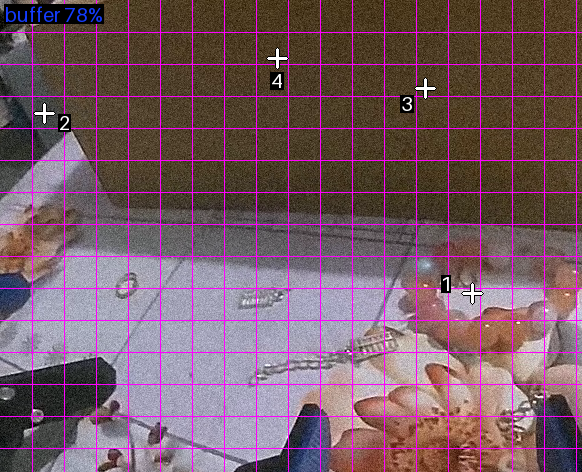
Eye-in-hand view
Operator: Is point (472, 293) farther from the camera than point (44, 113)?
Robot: no
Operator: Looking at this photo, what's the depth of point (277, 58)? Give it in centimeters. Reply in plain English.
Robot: Close to 17.9cm.
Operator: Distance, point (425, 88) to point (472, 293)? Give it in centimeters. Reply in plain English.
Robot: It's about 7.0cm.
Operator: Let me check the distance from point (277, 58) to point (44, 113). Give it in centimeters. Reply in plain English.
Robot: Straight line: 156.7cm.
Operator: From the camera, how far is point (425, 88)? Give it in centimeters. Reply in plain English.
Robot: 16.3cm, roughly.
